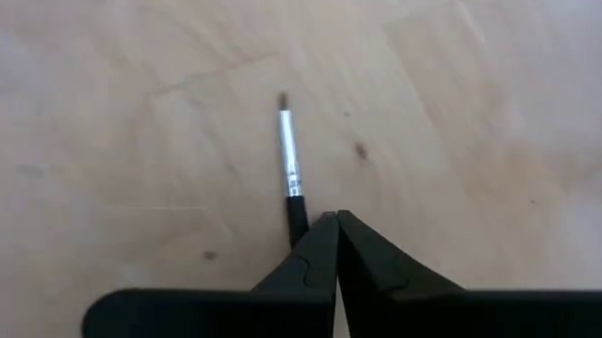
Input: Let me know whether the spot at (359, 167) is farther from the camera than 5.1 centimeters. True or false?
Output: True
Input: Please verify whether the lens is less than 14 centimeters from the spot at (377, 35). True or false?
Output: True
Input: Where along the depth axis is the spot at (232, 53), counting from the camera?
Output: Roughly 10.1 centimeters
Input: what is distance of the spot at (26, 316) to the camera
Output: Roughly 8.0 centimeters
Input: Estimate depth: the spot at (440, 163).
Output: Roughly 11.7 centimeters
